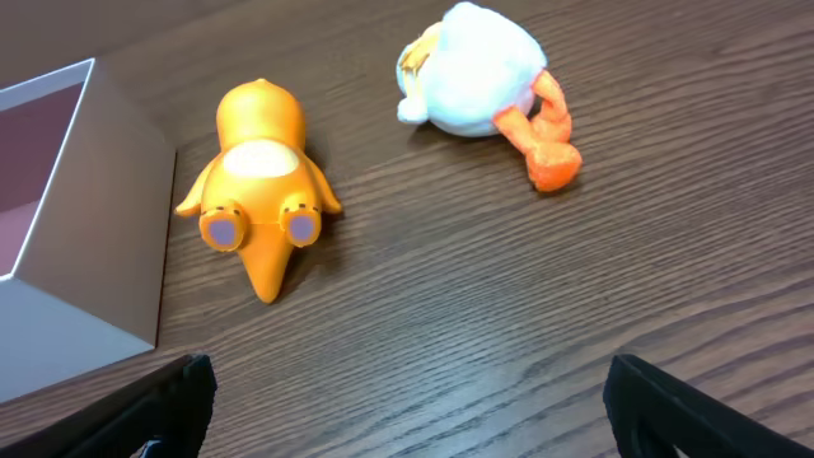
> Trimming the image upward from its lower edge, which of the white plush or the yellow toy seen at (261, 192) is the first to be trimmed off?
The yellow toy
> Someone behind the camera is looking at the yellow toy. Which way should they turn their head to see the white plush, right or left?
Right
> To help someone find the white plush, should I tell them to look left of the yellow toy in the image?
No
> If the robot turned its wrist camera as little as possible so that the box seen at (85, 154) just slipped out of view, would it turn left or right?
Right
